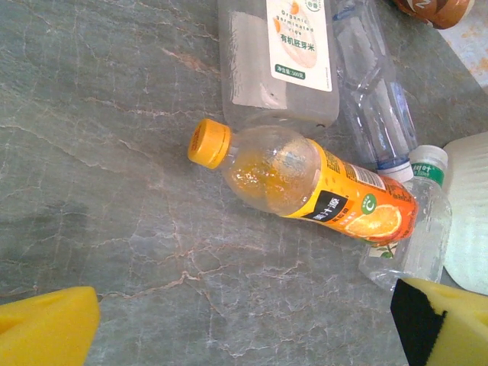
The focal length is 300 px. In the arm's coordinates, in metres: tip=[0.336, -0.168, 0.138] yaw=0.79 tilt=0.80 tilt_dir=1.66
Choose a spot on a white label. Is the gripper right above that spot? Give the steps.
White label: pixel (297, 24)
Spot straight below the gripper: (140, 258)
Error right in the picture ≈ 0.098 m
Error up in the picture ≈ 0.171 m
Picture right, in the arm's axes = (cos(yaw), sin(yaw)) = (cos(0.79), sin(0.79)) = (0.704, 0.710)
Picture up, in the arm's axes = (-sin(yaw), cos(yaw)) = (-0.710, 0.704)
Move = error right × picture right + error up × picture up = 0.098 × (0.704, 0.710) + 0.171 × (-0.710, 0.704) = (-0.052, 0.190) m
Target = tip + move = (0.336, -0.168) + (-0.052, 0.190) = (0.284, 0.022) m
Distance to move = √((-0.052)² + 0.190²) = 0.197 m
Lined up (within 0.02 m)? 0.197 ≥ 0.02, so no
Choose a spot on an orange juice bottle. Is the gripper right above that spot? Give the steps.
Orange juice bottle: pixel (275, 168)
Spot straight below the gripper: (140, 258)
Error right in the picture ≈ 0.071 m
Error up in the picture ≈ 0.058 m
Picture right, in the arm's axes = (cos(yaw), sin(yaw)) = (cos(0.79), sin(0.79)) = (0.704, 0.710)
Picture up, in the arm's axes = (-sin(yaw), cos(yaw)) = (-0.710, 0.704)
Move = error right × picture right + error up × picture up = 0.071 × (0.704, 0.710) + 0.058 × (-0.710, 0.704) = (0.009, 0.091) m
Target = tip + move = (0.336, -0.168) + (0.009, 0.091) = (0.345, -0.077) m
Distance to move = √(0.009² + 0.091²) = 0.091 m
Lined up (within 0.02 m)? 0.091 ≥ 0.02, so no
